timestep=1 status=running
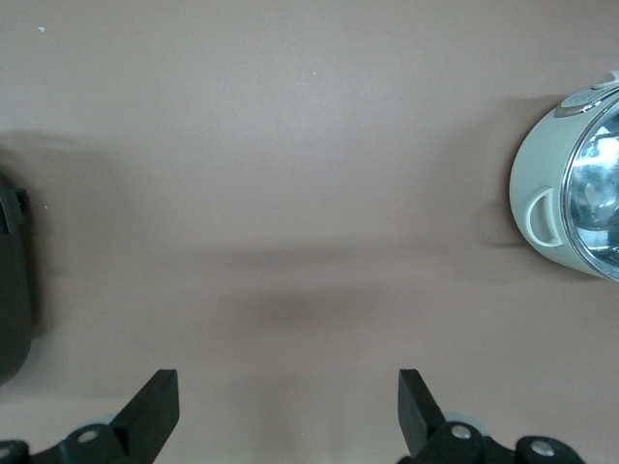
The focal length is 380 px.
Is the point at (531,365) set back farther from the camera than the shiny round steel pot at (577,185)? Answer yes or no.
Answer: yes
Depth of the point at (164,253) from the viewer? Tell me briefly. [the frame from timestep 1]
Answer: It's about 56.6 cm away.
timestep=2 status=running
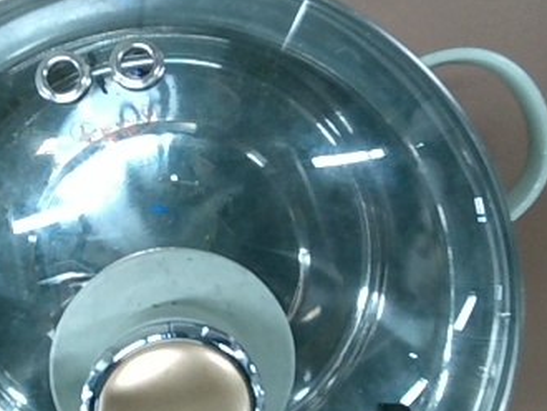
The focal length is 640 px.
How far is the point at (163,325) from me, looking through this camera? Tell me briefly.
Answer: Its depth is about 16.3 cm.
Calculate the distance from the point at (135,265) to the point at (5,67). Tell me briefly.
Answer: approx 8.4 cm
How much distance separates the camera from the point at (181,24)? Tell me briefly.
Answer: It's roughly 21.1 cm from the lens.
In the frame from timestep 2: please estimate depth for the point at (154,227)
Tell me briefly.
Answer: 23.4 cm from the camera.
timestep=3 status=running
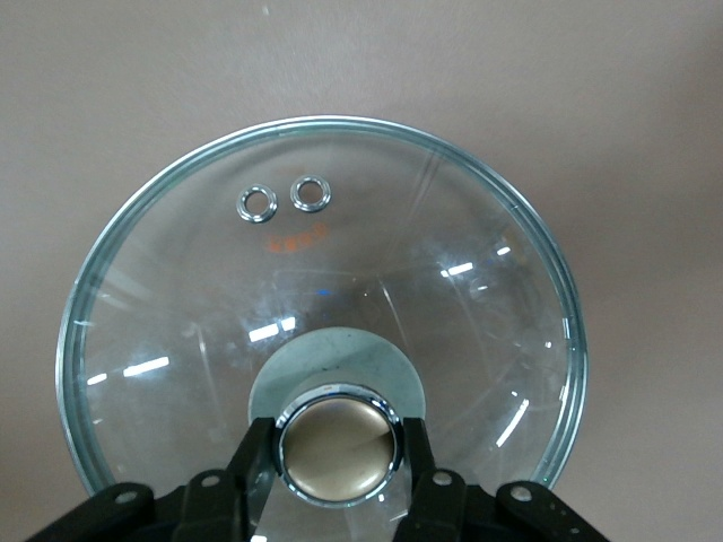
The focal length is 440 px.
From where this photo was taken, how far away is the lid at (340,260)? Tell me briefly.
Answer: The camera is 23.3 cm from the lid at (340,260).
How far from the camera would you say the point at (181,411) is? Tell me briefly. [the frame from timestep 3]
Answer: I'd say 22.6 cm.
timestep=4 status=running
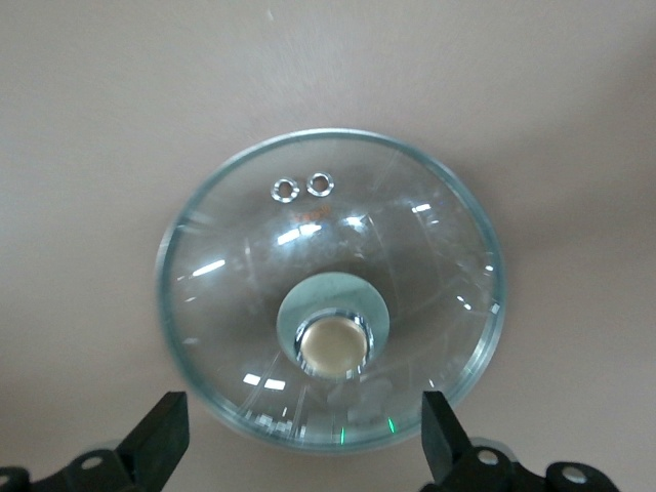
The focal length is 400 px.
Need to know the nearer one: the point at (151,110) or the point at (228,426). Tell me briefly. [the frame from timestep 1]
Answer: Looks like the point at (151,110).
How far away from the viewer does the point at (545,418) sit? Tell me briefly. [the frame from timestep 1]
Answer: I'd estimate 62.3 cm.
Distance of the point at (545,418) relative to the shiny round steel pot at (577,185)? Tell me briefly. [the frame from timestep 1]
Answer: roughly 41.1 cm
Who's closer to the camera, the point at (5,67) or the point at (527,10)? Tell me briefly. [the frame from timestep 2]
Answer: The point at (5,67) is nearer the lens.
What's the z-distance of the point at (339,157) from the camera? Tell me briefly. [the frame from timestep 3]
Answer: I'd estimate 21.2 cm.
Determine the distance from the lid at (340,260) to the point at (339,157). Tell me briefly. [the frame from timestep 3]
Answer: Around 5.3 cm, point to point.
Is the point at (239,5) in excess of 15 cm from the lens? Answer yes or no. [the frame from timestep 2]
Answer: yes
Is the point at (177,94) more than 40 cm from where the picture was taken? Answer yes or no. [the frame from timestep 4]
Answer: no
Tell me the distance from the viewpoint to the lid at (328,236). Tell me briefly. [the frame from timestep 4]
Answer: I'd say 26.2 cm.
